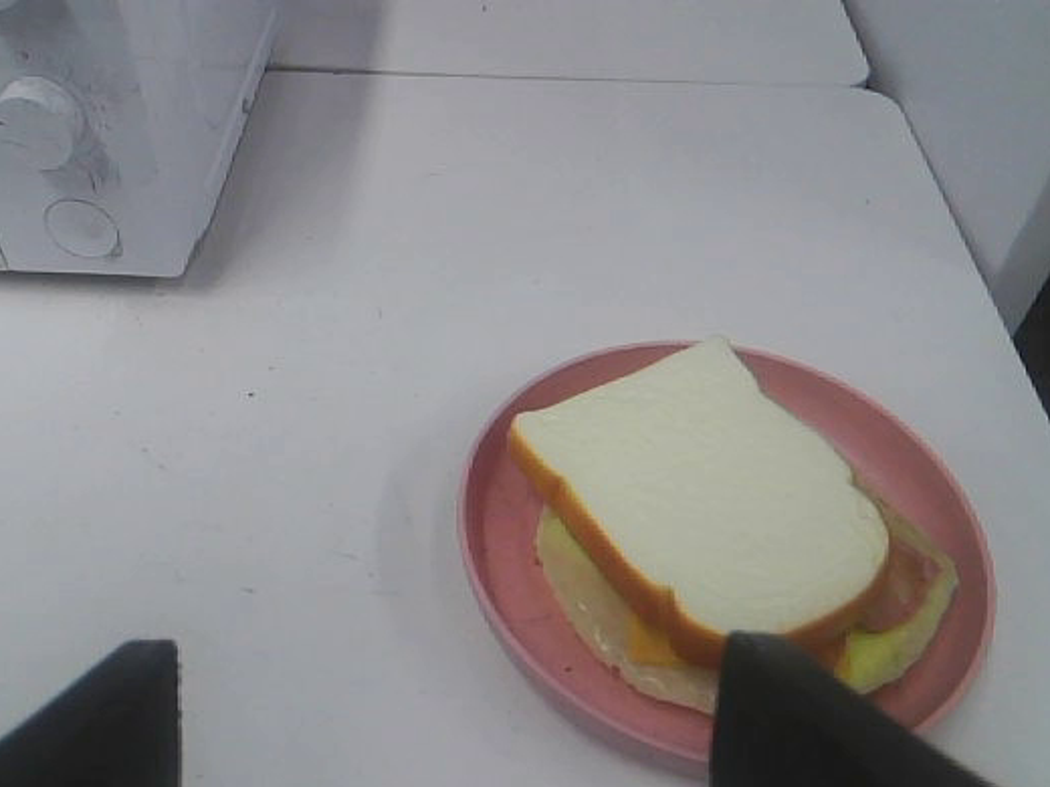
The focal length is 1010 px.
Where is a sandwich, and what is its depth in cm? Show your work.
Position in the image: (703, 515)
Opposite edges: (561, 401), (860, 690)
Size in pixels = sqrt((860 - 561)^2 + (690 - 401)^2) = 416 px
Physical size ≈ 15.5 cm
Distance = focal length * physical size / size in pixels = 1010 * 15.5 / 416 = 37.6 cm
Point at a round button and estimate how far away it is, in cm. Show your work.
Position in the image: (79, 227)
Opposite edges: (47, 229), (116, 229)
Size in pixels = 116 - 47 = 69 px
Physical size ≈ 3.5 cm
Distance = focal length * physical size / size in pixels = 1010 * 3.5 / 69 = 51.2 cm
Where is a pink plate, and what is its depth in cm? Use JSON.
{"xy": [887, 455], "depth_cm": 45.5}
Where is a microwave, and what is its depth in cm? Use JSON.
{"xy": [27, 136], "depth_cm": 44.6}
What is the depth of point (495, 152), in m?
0.637
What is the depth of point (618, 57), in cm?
71.8
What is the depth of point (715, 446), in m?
0.397
